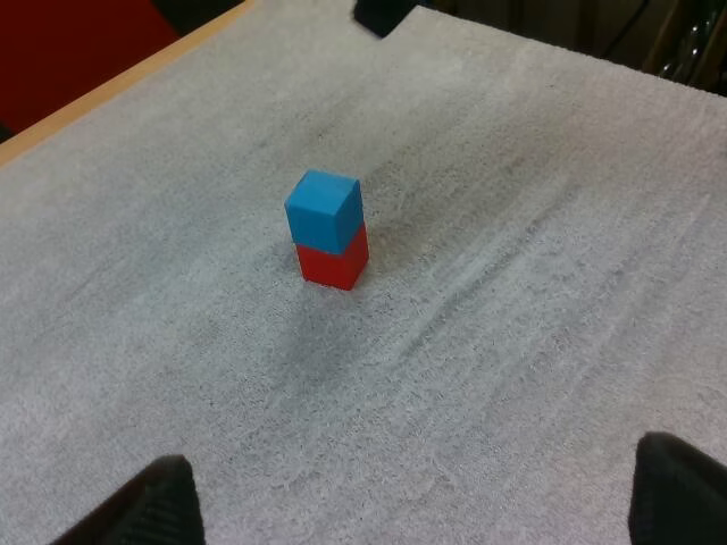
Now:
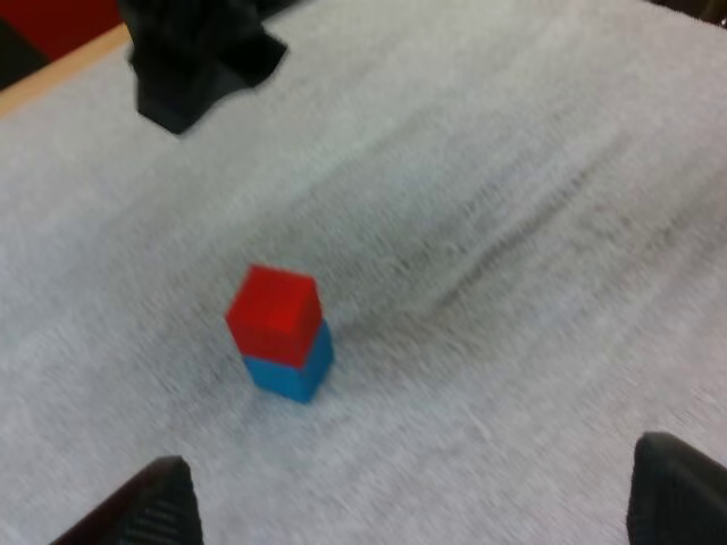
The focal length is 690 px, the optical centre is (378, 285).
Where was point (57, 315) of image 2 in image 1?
[21, 384]
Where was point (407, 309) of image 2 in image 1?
[373, 360]
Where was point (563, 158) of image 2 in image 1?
[517, 206]
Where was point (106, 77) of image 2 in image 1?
[67, 144]
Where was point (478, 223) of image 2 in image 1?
[439, 272]
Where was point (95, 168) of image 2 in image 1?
[58, 234]
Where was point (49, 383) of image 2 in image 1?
[14, 454]
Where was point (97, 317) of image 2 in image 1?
[62, 384]
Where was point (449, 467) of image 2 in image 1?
[421, 517]
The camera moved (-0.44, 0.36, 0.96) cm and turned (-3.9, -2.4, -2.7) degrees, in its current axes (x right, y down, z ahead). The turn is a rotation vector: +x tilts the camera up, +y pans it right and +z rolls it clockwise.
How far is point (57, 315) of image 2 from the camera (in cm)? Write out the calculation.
Match in image 1: (21, 384)
Lens distortion: small
Without the rotation = (21, 384) rotated by (3.9, 2.4, 2.7) degrees = (56, 319)
Shift in y = 319 − 315 = 4 px, too small to triangulate
Depth by eye ≈ 49.3 cm
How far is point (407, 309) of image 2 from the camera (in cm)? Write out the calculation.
Match in image 1: (373, 360)
Lens distortion: small
Without the rotation = (373, 360) rotated by (3.9, 2.4, 2.7) degrees = (399, 313)
Shift in x = 399 − 407 = -8 px, too small to triangulate
Depth by eye ≈ 47.1 cm
